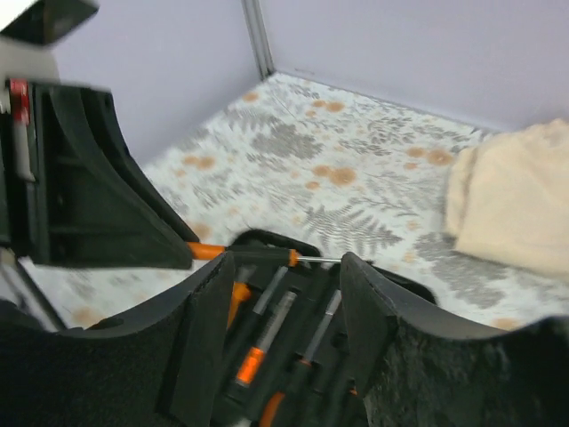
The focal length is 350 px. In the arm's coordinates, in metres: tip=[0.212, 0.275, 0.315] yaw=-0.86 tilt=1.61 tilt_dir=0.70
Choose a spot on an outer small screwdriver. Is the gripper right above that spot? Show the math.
Outer small screwdriver: pixel (277, 257)
Going straight down, the gripper lands at: (348, 415)
Error right in the image ~ -0.017 m
Error up in the image ~ 0.040 m
Image right, in the arm's axes = (cos(yaw), sin(yaw)) = (cos(-0.86), sin(-0.86)) = (0.652, -0.758)
Image up, in the arm's axes = (-sin(yaw), cos(yaw)) = (0.758, 0.652)
Move = error right * image right + error up * image up = -0.017 * (0.652, -0.758) + 0.040 * (0.758, 0.652) = (0.019, 0.039) m
Goal = tip + move = (0.212, 0.275) + (0.019, 0.039) = (0.231, 0.314) m
Length of the move = sqrt(0.019**2 + 0.039**2) = 0.043 m
Lined up (within 0.02 m)? 0.043 >= 0.02, so no
